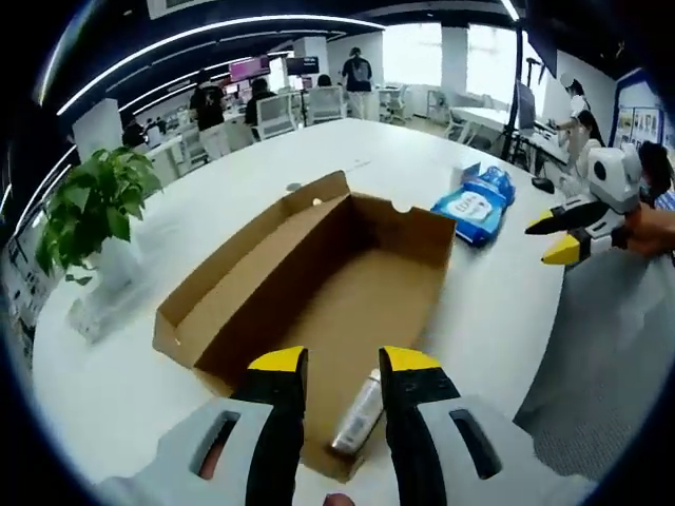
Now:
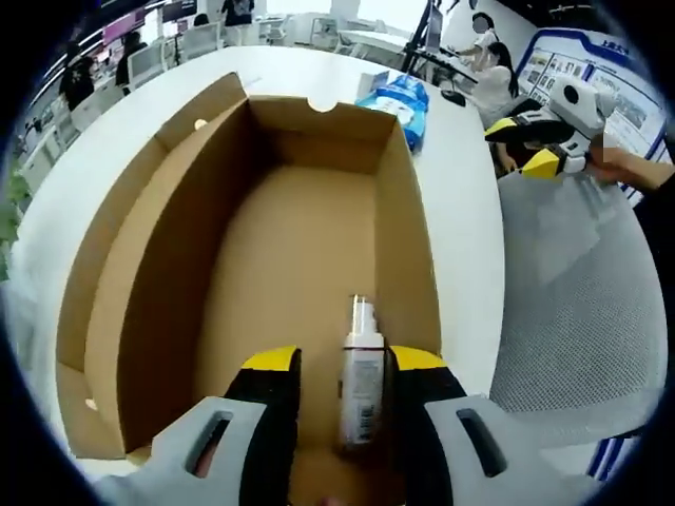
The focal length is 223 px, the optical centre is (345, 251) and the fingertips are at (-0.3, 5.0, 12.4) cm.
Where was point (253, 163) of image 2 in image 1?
[350, 241]
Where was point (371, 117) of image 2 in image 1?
[436, 221]
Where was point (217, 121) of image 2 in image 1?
[327, 208]
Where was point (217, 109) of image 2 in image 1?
[329, 195]
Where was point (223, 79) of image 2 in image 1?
[334, 174]
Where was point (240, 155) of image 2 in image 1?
[342, 234]
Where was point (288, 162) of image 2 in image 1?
[377, 246]
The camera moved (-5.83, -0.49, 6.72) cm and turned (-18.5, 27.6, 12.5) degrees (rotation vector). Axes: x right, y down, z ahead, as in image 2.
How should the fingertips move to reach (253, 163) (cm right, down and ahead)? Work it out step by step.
Same point in image 1: (350, 241)
Lens distortion: too large to triangulate
Depth by eye ≈ 22.5 cm
Right of the camera ≈ -10.5 cm
Down from the camera ≈ -9.9 cm
From the fingertips = (right, down, depth) − fingertips = (-10.5, -9.9, 22.5) − (-0.3, 5.0, 12.4) = (-10.2, -14.9, 10.1) cm
Between the fingers? no
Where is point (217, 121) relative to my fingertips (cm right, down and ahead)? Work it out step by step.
Same point in image 1: (327, 208)
Lens distortion: too large to triangulate
Depth by eye ≈ 14.7 cm
Right of the camera ≈ -11.2 cm
Down from the camera ≈ -11.3 cm
From the fingertips = (right, down, depth) − fingertips = (-11.2, -11.3, 14.7) − (-0.3, 5.0, 12.4) = (-10.9, -16.3, 2.3) cm
Between the fingers? no
